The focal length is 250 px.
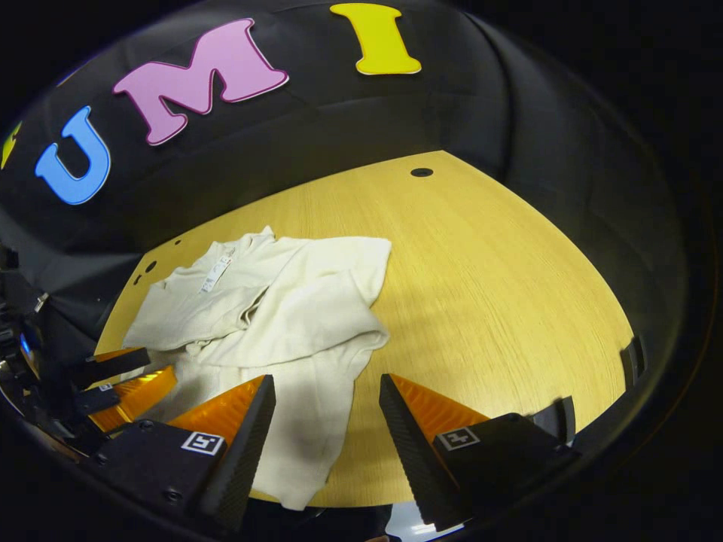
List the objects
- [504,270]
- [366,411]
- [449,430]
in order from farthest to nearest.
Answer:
[504,270] → [366,411] → [449,430]

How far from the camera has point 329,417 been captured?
20.4cm

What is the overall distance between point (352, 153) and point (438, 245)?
42.1 centimetres

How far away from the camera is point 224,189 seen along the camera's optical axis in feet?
1.844

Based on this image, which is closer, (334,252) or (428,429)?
(428,429)

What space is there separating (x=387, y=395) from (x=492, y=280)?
239 millimetres

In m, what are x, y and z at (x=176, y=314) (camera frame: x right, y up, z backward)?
(-0.351, -0.095, -0.358)

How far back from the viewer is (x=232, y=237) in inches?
21.25

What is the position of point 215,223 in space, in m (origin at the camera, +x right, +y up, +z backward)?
(-0.442, 0.171, -0.634)

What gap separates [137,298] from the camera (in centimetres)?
46.2

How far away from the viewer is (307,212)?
527mm

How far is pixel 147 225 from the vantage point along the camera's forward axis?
53.9 centimetres

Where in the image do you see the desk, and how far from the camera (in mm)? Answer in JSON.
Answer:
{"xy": [496, 286], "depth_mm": 281}

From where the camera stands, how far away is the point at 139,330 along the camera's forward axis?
296 millimetres

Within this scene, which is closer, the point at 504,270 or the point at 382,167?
the point at 504,270

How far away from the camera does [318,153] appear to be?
56.6 centimetres

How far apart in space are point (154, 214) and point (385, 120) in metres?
0.741

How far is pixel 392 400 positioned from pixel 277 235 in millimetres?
454
